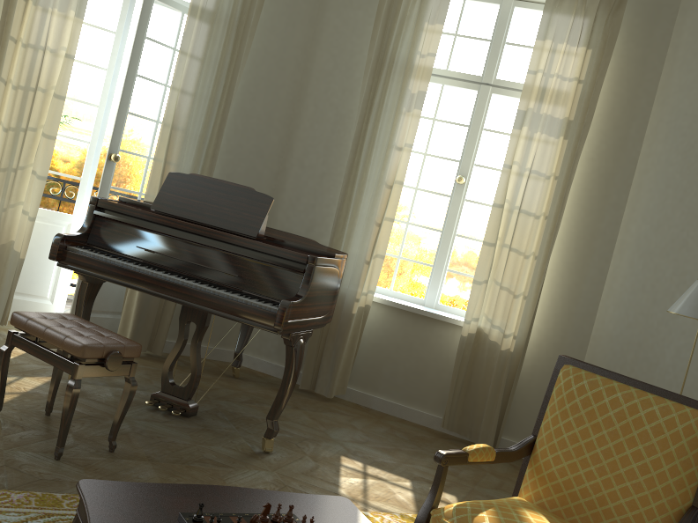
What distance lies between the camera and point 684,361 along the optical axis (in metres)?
4.92

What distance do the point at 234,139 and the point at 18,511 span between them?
12.5ft

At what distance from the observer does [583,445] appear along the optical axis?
2.82 meters

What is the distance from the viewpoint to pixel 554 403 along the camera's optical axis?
295 cm

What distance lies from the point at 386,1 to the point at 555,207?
2032mm

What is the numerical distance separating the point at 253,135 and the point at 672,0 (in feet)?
10.7

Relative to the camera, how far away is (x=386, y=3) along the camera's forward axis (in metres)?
5.97

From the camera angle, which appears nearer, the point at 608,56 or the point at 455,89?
the point at 608,56

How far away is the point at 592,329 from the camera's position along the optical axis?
222 inches

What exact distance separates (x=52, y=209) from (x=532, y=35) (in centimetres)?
398

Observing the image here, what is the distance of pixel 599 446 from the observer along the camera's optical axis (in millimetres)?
2779

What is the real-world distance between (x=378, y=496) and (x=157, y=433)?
125 centimetres

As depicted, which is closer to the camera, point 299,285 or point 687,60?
point 299,285

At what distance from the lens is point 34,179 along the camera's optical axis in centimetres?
550

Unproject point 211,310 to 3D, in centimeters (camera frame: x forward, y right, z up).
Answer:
(419, -74, -26)

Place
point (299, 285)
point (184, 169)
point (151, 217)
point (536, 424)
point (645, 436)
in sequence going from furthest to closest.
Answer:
point (184, 169) → point (151, 217) → point (299, 285) → point (536, 424) → point (645, 436)

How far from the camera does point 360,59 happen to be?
624 centimetres

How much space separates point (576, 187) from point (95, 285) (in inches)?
134

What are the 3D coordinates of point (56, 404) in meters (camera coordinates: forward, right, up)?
(4.34, -1.63, -0.80)

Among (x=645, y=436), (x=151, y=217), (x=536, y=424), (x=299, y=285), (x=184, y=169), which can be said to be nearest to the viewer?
(x=645, y=436)

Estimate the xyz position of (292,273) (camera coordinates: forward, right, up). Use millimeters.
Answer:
(4285, -312, -65)

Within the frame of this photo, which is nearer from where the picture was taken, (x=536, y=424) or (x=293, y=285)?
(x=536, y=424)

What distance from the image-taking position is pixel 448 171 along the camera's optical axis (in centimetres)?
632
